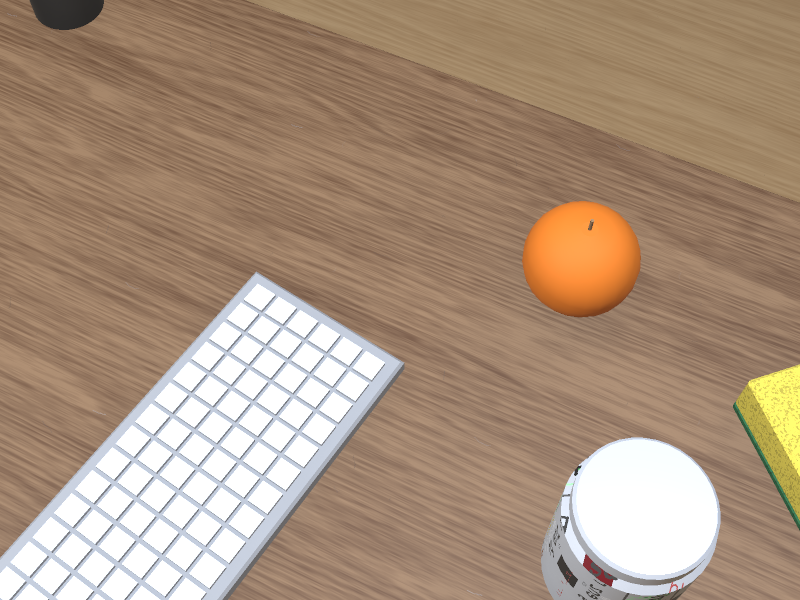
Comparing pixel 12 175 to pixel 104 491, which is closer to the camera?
pixel 104 491

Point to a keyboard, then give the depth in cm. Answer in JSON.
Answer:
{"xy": [206, 459], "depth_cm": 67.8}

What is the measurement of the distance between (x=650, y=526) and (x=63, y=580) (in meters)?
0.35

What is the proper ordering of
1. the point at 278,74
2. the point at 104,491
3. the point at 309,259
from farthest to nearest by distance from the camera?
the point at 278,74
the point at 309,259
the point at 104,491

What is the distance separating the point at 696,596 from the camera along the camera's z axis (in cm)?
64.9

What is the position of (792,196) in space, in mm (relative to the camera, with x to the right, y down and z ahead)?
(671, -177, 1777)

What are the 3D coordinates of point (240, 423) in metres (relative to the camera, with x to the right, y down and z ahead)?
(-0.105, 0.082, 0.687)

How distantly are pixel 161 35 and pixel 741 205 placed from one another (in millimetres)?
498

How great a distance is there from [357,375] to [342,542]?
0.11 meters

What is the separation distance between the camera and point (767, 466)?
27.08 inches

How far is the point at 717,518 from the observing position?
554mm

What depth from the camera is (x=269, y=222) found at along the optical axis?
789 mm

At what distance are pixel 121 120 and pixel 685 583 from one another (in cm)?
55.7

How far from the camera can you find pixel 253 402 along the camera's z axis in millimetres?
698

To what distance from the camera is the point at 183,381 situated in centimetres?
70.3

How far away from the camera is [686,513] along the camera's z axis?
0.56 meters

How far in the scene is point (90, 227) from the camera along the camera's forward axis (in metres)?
0.79

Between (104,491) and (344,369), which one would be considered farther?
(344,369)
